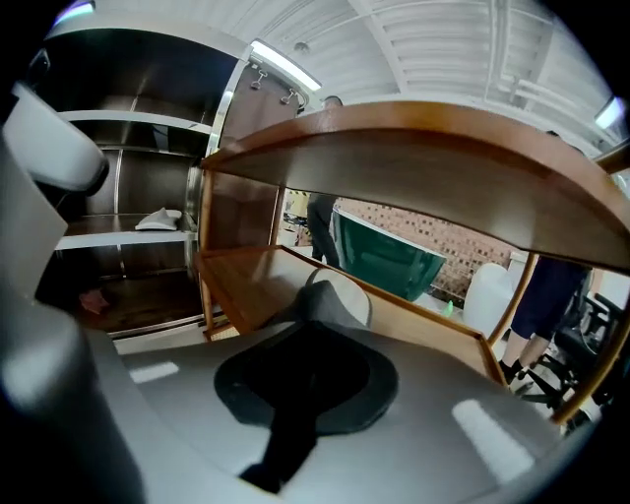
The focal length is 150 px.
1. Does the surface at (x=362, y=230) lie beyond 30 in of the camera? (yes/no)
Yes
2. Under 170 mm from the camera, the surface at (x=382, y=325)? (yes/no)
No
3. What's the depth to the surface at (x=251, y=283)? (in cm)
28.4 cm
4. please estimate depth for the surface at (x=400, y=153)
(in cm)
8.7 cm
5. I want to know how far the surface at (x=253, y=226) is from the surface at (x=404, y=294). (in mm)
1406 mm
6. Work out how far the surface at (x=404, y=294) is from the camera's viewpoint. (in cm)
125.0 cm
